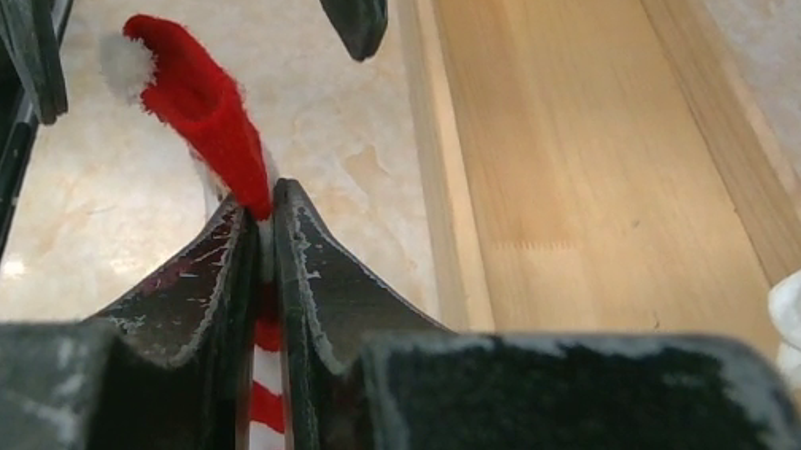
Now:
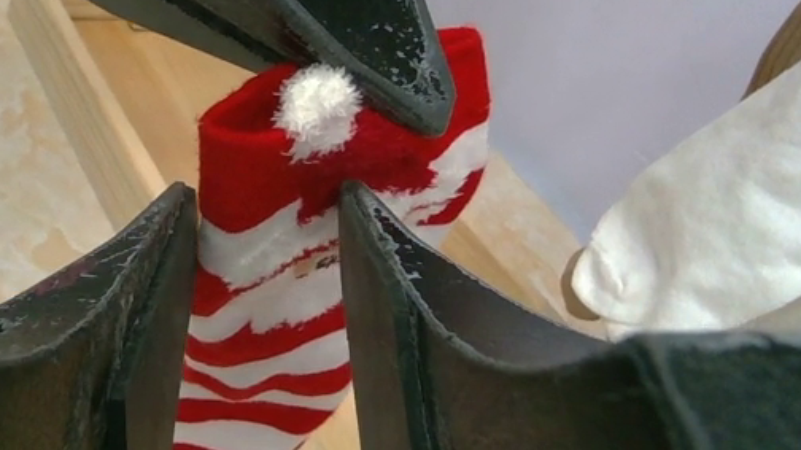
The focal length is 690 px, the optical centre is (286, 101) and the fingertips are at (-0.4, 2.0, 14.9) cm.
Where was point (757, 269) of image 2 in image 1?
out of view
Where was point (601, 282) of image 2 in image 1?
[798, 299]
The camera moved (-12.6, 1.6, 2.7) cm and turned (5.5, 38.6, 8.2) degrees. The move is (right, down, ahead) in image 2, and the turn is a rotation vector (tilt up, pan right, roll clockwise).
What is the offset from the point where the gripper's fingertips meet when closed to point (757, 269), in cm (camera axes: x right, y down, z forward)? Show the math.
Same point in image 1: out of view, so can't triangulate
Depth by eye ~ 23.5 cm
Right of the camera ~ 16.3 cm
Down from the camera ~ 5.8 cm
Offset = (right, down, depth) - fingertips = (16.3, 5.8, 23.5) - (-0.4, 2.0, 14.9) = (16.7, 3.8, 8.6) cm
Between the fingers? no
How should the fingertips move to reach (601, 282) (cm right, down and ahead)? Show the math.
Same point in image 1: (798, 299)
Lens distortion: small
Corrected for the turn = (798, 299) rotated by (-5.5, -38.6, -8.2) degrees = (289, 293)
Parallax in x = 289 - 601 = -312 px
Pixels from centre = 289 - 286 = 3 px
Depth = (focal length * move right - pixels from centre * move ahead) / parallax = (690 * (-12.6) - 3 * 2.7) / (-312) = (-8694 - 8.1) / (-312) = -8702.1 / (-312) = 27.9 cm
Right of the camera = (x - centre x) * depth / focal length = (601 - 286) * 27.9 / 690 = 12.7 cm
Down from the camera = (y - centre y) * depth / focal length = (282 - 101) * 27.9 / 690 = 7.3 cm
Offset = (right, down, depth) - fingertips = (12.7, 7.3, 27.9) - (-0.4, 2.0, 14.9) = (13.1, 5.3, 13.0) cm
Between the fingers? no
